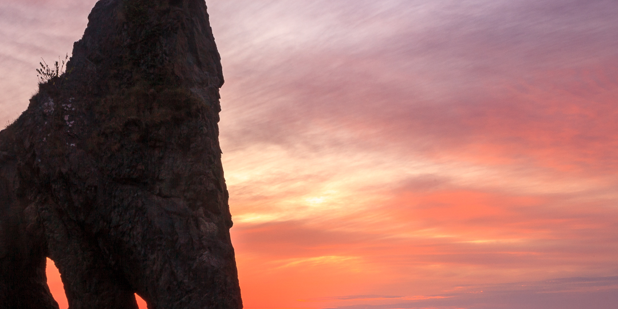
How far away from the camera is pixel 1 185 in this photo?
39.9 feet

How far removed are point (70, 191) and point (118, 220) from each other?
1.09m

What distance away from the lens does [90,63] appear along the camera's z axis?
37.3 ft

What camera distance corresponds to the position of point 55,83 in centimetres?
1143

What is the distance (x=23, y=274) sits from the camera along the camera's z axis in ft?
40.0

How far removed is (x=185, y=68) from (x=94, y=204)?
2.90 meters

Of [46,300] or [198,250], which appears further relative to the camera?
[46,300]

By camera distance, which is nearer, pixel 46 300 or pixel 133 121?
pixel 133 121

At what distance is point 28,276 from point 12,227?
1151 mm

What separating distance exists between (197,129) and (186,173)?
0.80 metres

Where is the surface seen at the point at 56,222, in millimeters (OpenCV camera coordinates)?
(-4551, 1228, 10903)

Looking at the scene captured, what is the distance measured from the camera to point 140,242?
1018 centimetres

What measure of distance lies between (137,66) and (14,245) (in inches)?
176

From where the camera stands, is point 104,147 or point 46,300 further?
point 46,300

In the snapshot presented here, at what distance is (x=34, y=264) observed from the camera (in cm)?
1236

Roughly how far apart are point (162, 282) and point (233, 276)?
1182 mm

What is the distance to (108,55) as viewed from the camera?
37.0 feet

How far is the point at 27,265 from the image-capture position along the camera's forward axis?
12197 millimetres

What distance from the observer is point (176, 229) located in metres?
10.1

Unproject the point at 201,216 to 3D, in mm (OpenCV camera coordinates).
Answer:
(-1802, 1026, 10466)

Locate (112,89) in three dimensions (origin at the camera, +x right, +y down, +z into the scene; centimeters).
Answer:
(-352, -117, 1103)
